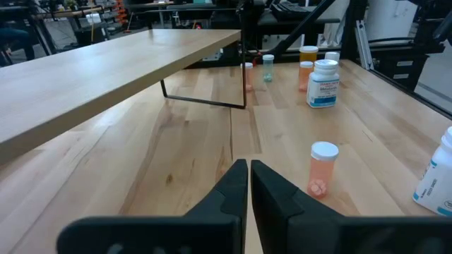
The approach depth from the fingertips to the bottle located at (323, 77) is about 36 centimeters.
The side-to-side move that centers the gripper on the bottle located at (323, 77) is 18 centimeters right.
The fingertips would come level with the pink vial located at (323, 149) after a forward move of 14 centimeters.
The lateral shift required before the jaws line up with the pink vial located at (323, 149) is 10 centimeters right.
